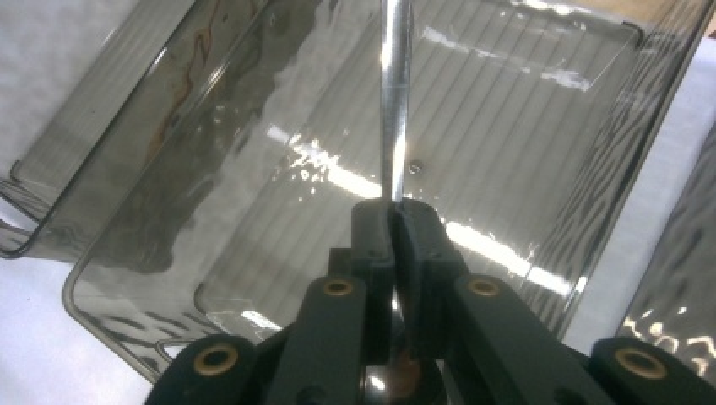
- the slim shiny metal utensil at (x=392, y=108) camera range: 8.4 cm
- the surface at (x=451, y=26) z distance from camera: 22.3 cm
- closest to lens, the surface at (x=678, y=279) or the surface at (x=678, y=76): the surface at (x=678, y=76)
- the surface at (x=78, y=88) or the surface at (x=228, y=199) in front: the surface at (x=228, y=199)
